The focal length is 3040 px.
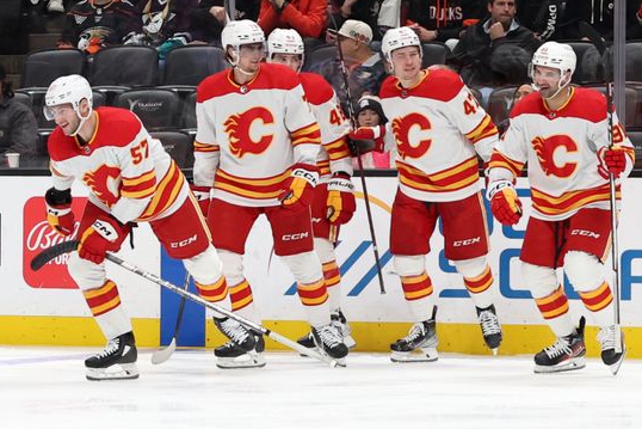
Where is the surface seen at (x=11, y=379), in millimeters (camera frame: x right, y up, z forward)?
(-1279, -680, 12550)

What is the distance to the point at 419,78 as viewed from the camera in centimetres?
1387

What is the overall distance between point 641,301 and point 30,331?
321 centimetres

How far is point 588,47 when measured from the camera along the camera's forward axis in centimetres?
1439

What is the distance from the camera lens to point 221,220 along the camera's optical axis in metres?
13.6

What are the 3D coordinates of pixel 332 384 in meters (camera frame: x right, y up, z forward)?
(0.05, -0.68, 12.22)

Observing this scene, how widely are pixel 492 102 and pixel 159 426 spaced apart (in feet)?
16.4

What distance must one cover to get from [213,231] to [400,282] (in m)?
1.35

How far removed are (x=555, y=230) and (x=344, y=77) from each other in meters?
2.20

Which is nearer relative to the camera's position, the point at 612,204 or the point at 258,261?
the point at 612,204

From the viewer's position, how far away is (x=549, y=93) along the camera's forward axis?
12894mm

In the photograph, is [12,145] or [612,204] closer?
[612,204]

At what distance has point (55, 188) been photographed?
12.7 meters

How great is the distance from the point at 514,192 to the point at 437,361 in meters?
1.45

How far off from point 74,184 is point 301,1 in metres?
1.63

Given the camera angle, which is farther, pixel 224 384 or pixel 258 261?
pixel 258 261

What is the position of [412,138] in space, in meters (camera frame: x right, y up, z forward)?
(0.42, 0.35, 13.90)

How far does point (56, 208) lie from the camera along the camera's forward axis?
1268cm

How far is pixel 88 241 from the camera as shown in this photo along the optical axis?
486 inches

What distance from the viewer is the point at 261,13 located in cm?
1560

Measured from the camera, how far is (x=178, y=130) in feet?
50.5
